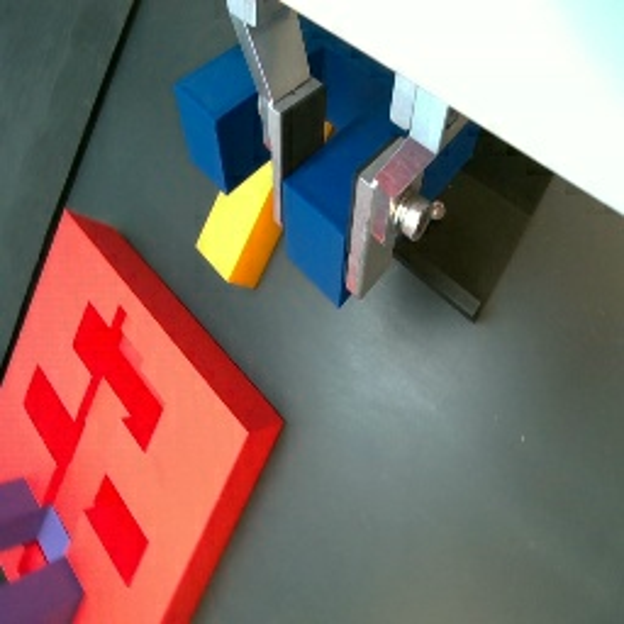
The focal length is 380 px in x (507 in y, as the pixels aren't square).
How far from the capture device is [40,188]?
1.300 ft

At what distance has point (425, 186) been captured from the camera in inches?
6.55

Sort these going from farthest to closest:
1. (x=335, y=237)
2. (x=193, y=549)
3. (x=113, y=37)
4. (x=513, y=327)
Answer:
(x=113, y=37) > (x=193, y=549) > (x=513, y=327) > (x=335, y=237)

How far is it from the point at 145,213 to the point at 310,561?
27.3 cm

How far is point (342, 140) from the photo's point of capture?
163 mm

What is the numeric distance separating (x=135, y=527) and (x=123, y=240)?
195 mm

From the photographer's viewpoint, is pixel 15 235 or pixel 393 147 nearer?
pixel 393 147

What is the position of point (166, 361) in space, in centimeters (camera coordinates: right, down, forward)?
(-9.8, 2.5, 27.0)

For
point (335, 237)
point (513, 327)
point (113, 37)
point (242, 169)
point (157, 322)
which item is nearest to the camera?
point (335, 237)

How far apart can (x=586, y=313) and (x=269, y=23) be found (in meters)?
0.207

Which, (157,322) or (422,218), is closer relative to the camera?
(422,218)

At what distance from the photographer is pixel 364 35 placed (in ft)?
0.255

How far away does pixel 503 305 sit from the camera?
0.765 feet

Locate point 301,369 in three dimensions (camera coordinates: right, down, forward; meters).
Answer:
(-0.003, 0.031, 0.286)

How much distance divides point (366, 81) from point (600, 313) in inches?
6.41

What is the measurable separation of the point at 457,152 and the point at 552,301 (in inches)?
3.98

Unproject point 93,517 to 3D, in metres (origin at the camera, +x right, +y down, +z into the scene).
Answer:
(-0.166, 0.120, 0.297)

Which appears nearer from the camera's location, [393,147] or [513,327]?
[393,147]

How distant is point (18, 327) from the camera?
432mm

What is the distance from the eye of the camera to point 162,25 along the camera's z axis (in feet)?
1.209

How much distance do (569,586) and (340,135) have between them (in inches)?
8.74

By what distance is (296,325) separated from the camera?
29.0cm

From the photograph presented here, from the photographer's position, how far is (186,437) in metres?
0.259
